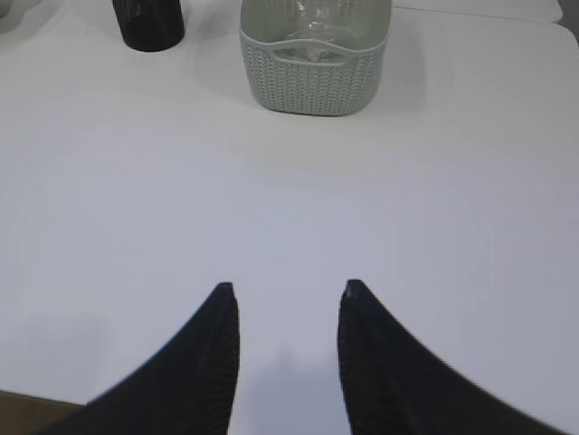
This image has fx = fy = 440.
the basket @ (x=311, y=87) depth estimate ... 45.4 centimetres
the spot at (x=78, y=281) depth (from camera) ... 36.4 centimetres
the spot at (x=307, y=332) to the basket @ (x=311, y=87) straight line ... 24.4 centimetres
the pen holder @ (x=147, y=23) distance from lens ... 53.7 centimetres
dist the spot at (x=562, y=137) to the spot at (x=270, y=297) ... 36.1 centimetres
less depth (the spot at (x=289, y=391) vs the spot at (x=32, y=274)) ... the spot at (x=289, y=391)
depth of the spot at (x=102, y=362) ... 32.5 centimetres
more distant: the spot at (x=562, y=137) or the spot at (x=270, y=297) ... the spot at (x=562, y=137)
